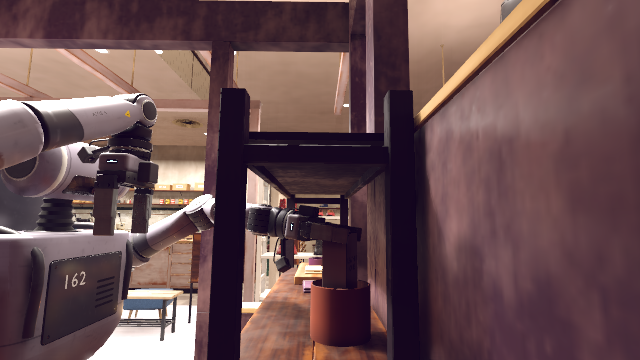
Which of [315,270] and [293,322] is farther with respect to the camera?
[315,270]

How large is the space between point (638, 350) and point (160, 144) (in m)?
9.407

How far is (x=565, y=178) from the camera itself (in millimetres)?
212

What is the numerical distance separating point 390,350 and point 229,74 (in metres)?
1.710

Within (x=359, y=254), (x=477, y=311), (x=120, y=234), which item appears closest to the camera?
(x=477, y=311)

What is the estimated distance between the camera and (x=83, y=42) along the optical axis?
73.42 inches

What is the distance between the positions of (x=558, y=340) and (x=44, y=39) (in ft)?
8.269

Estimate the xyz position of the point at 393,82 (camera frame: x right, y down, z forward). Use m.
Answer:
(0.220, -0.292, 0.979)

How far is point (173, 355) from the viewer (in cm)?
304.7

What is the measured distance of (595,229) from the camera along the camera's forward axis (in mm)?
189

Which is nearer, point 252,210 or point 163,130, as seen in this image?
point 252,210

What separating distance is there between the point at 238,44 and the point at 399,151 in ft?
5.407

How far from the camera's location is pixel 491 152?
304mm

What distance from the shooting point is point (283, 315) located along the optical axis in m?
0.783

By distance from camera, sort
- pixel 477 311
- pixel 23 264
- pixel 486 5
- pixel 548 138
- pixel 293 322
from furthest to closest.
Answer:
pixel 486 5 > pixel 293 322 > pixel 23 264 > pixel 477 311 > pixel 548 138

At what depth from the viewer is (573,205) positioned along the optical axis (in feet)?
0.674

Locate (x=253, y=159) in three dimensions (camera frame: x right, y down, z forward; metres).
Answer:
(-0.105, -0.032, 0.515)

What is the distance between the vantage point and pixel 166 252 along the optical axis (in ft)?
18.511

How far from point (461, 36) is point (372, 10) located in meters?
2.929

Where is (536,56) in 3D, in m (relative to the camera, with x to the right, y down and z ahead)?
(0.161, -0.092, 0.242)

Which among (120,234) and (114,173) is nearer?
(114,173)

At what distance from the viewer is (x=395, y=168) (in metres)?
0.510

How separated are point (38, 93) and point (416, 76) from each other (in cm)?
450.0
